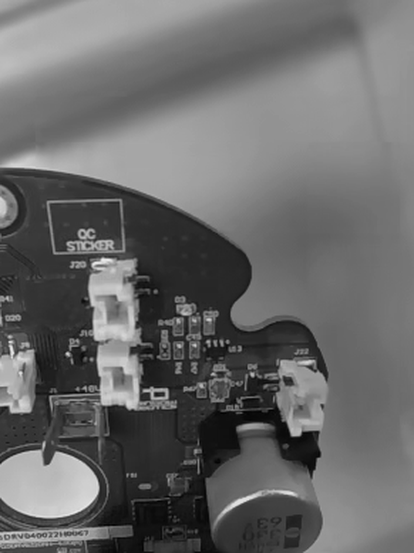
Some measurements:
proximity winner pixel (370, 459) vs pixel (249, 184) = Pixel (249, 184)
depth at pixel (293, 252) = 224 mm
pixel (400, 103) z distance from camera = 207 mm
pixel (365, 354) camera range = 238 mm
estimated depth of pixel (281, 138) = 214 mm
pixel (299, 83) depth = 210 mm
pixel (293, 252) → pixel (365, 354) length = 55 mm
